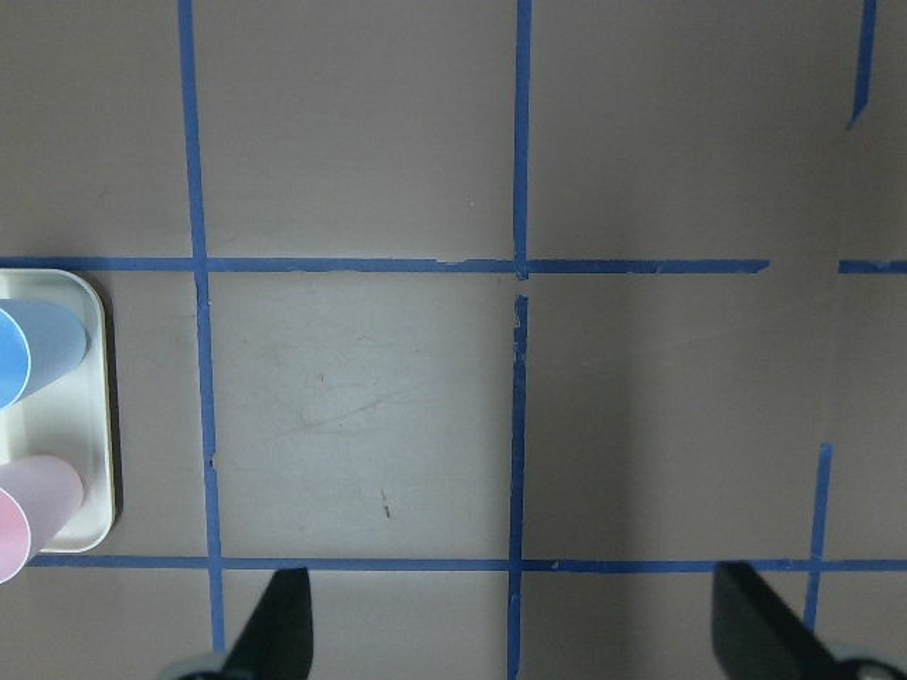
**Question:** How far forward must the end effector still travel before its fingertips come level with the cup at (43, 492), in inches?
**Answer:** 11.6

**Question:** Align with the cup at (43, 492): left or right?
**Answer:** left

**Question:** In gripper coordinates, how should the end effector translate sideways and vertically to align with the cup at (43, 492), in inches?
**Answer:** 12.1 to the left, then 3.2 down

